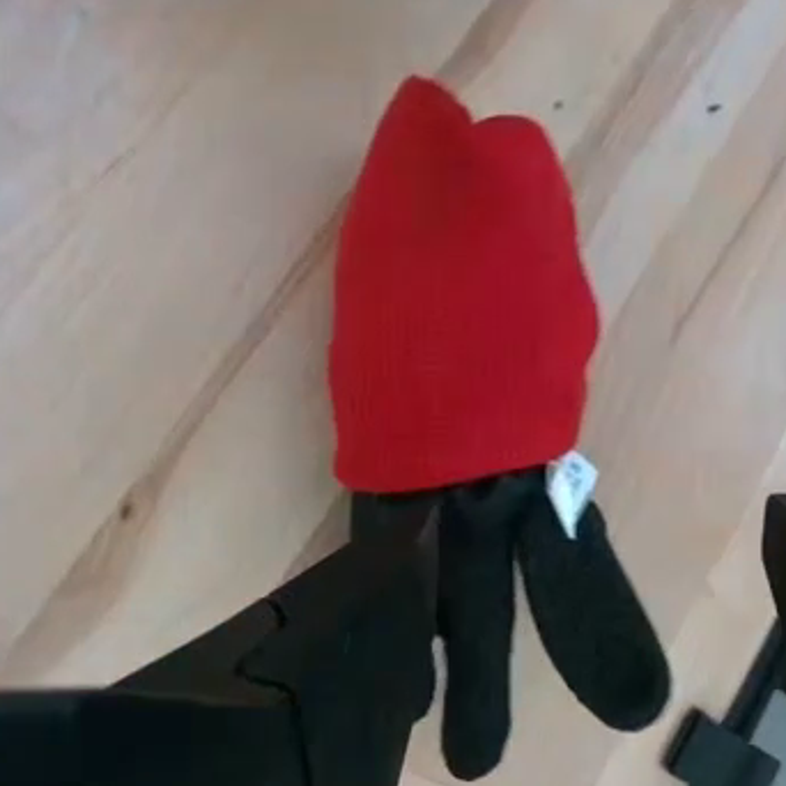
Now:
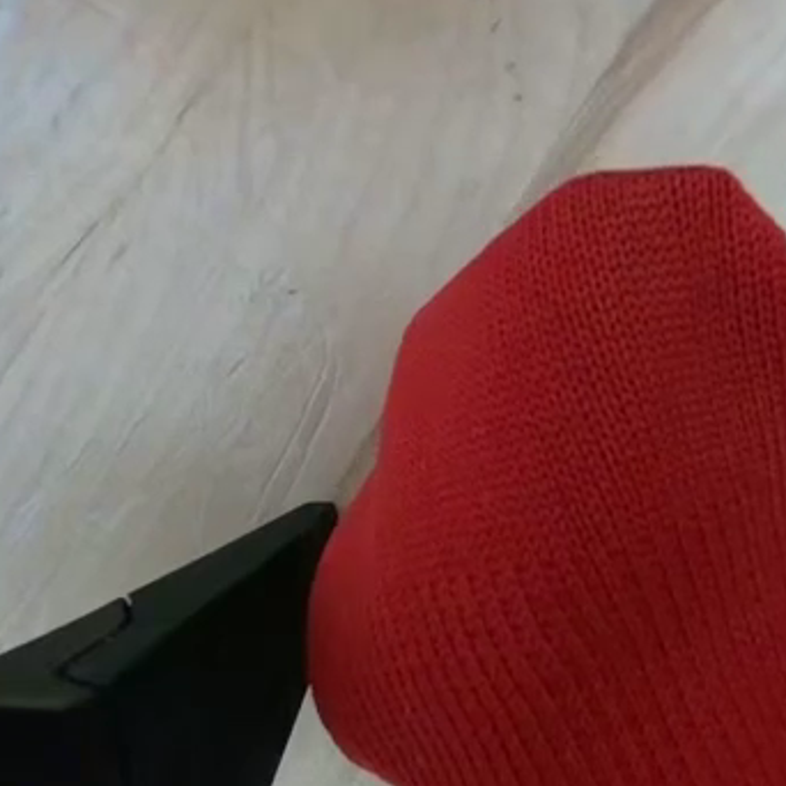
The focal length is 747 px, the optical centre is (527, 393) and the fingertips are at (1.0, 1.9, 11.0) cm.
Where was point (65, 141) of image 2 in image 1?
[103, 108]
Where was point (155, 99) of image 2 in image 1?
[159, 92]
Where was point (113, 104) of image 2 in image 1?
[135, 90]
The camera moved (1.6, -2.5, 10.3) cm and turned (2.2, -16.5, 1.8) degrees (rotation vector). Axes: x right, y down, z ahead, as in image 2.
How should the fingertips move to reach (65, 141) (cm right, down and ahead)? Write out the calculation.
Match in image 1: (103, 108)
Lens distortion: small
Corrected for the turn = (103, 108) rotated by (-2.2, 16.5, -1.8) degrees = (350, 178)
Disparity in x = 350 - 65 = 285 px
Pixels from centre = 350 - 527 = -177 px
Depth = (focal length · move right - pixels from centre · move ahead) / disparity = (747 · 1.6 - (-177) · 10.3) / 285 = (1195.2 - (-1823.1)) / 285 = 3018.3 / 285 = 10.6 cm
Right of the camera = (x - centre x) · depth / focal length = (65 - 527) · 10.6 / 747 = -6.6 cm
Down from the camera = (y - centre y) · depth / focal length = (141 - 393) · 10.6 / 747 = -3.6 cm
Offset = (right, down, depth) - fingertips = (-6.6, -3.6, 10.6) - (1.0, 1.9, 11.0) = (-7.6, -5.5, -0.4) cm
Would the fingertips close on that exact spot? no
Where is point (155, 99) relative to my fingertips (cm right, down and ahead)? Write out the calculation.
Match in image 1: (159, 92)
Lens distortion: small
Corrected for the turn = (159, 92) rotated by (-2.2, 16.5, -1.8) degrees = (394, 158)
Disparity in x = 394 - 155 = 239 px
Pixels from centre = 394 - 527 = -133 px
Depth = (focal length · move right - pixels from centre · move ahead) / disparity = (747 · 1.6 - (-133) · 10.3) / 239 = (1195.2 - (-1369.9)) / 239 = 2565.1 / 239 = 10.7 cm
Right of the camera = (x - centre x) · depth / focal length = (155 - 527) · 10.7 / 747 = -5.3 cm
Down from the camera = (y - centre y) · depth / focal length = (99 - 393) · 10.7 / 747 = -4.2 cm
Offset = (right, down, depth) - fingertips = (-5.3, -4.2, 10.7) - (1.0, 1.9, 11.0) = (-6.3, -6.1, -0.3) cm
Would the fingertips close on that exact spot? no
